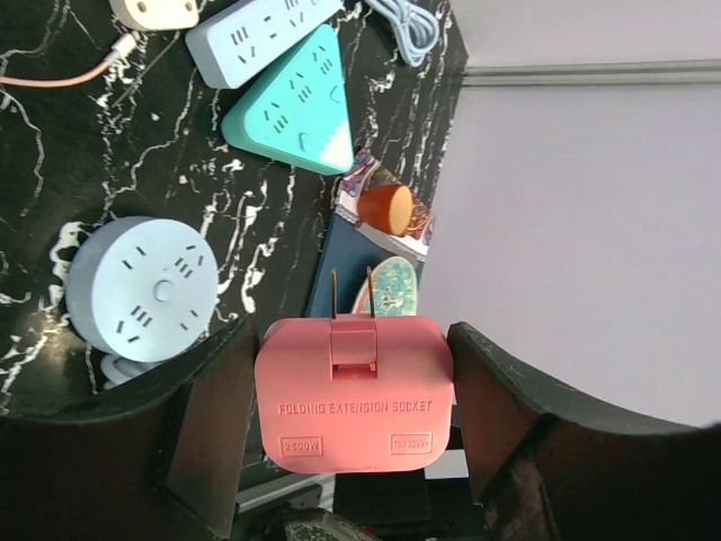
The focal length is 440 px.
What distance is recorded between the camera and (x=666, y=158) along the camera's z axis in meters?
0.694

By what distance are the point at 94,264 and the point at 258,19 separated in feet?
0.720

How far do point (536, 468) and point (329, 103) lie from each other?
1.290ft

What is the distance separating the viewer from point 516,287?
2.477 ft

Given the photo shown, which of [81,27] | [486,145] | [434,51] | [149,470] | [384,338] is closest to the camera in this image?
[149,470]

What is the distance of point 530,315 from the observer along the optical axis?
73.9 cm

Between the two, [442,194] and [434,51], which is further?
[442,194]

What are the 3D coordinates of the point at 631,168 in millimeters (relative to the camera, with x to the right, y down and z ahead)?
(441, -174, 713)

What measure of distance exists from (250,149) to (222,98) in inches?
1.75

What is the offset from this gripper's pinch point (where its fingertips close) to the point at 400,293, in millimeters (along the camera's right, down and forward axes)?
(63, 11, 548)

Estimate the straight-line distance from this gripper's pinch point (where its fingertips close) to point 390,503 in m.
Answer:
0.123

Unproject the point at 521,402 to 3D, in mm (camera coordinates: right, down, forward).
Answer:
(31, 25, 85)

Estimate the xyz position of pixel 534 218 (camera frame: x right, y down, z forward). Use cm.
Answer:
(30.1, -9.9, 76.4)

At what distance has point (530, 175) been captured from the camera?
78.1 centimetres

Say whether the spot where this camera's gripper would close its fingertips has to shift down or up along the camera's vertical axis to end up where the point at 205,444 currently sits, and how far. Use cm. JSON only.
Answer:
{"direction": "down", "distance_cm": 1.7}

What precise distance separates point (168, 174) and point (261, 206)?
0.345 feet

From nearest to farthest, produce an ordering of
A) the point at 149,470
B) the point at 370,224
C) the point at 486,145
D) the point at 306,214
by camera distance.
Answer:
the point at 149,470 < the point at 306,214 < the point at 370,224 < the point at 486,145

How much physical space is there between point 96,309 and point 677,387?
2.405 feet

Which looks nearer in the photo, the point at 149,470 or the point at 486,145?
the point at 149,470

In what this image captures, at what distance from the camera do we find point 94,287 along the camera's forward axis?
0.861ft

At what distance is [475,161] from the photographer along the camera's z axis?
0.828 metres

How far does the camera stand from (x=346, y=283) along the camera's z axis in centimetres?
57.5

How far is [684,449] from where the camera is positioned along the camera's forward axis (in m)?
0.045

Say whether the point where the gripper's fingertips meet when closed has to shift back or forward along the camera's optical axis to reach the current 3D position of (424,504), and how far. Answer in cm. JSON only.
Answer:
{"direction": "forward", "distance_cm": 7.2}

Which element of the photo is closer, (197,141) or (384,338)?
(384,338)

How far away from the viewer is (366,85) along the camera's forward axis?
534 mm

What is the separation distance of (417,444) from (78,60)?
0.287 meters
